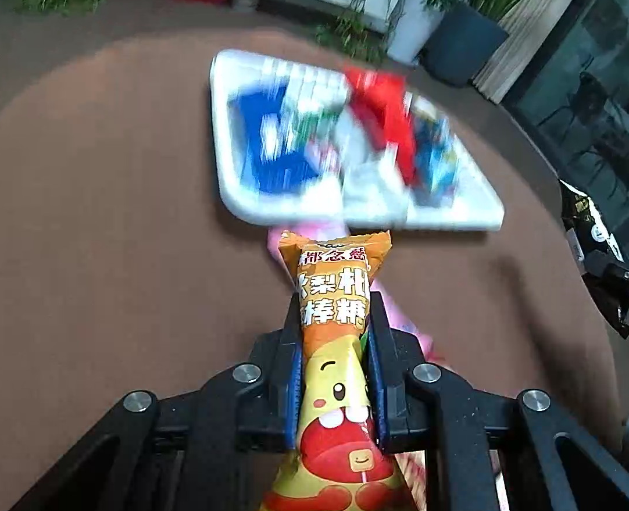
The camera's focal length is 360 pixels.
1. For this image, determine the depth of the orange lollipop packet at 335,399. I need it in inches.
About 3.3 inches from the camera.
2. For this image, determine the depth of the brown round table at 85,218. I need it in inches.
About 8.0 inches from the camera.
3. For this image, determine the depth of the spot at pixel 459,390. I need it in inches.
About 2.9 inches from the camera.
